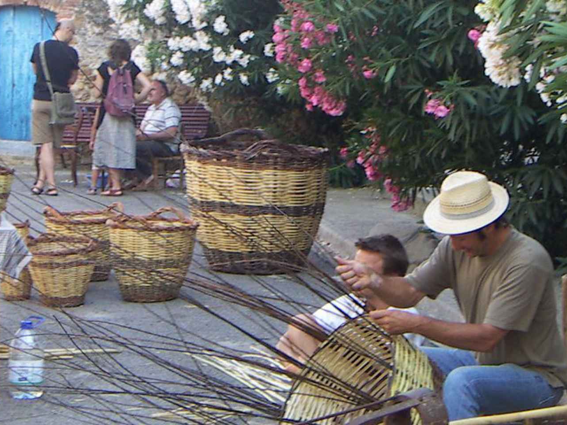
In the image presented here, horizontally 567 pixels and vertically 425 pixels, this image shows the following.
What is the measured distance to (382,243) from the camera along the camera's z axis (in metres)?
4.12

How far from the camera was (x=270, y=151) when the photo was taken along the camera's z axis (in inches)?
311

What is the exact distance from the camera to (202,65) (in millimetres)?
12575

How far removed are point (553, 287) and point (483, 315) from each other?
0.87ft

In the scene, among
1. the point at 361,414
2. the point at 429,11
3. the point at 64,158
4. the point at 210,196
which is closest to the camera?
the point at 361,414

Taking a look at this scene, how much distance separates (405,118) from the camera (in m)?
7.81

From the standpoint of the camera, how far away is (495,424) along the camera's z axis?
252cm

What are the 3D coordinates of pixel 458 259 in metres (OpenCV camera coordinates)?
(0.65, 0.17, 3.96)

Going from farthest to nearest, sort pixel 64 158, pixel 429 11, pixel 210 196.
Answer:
pixel 64 158
pixel 210 196
pixel 429 11

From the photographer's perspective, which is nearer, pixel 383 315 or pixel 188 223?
pixel 383 315

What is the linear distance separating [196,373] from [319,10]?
5459 millimetres

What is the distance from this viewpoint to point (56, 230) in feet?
25.3

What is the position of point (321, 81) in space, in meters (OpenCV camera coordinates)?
(0.29, -1.02, 8.29)

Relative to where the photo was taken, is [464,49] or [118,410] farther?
[464,49]

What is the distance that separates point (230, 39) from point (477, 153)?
212 inches

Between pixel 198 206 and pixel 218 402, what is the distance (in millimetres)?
4884

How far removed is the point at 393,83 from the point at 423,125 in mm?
384

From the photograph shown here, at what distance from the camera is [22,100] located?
16477mm

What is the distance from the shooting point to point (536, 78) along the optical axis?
4446 millimetres

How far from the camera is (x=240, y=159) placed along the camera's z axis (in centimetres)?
778

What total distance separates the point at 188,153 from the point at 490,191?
4579 millimetres

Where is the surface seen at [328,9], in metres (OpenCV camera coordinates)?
(0.32, -1.46, 7.70)

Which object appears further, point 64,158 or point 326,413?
point 64,158
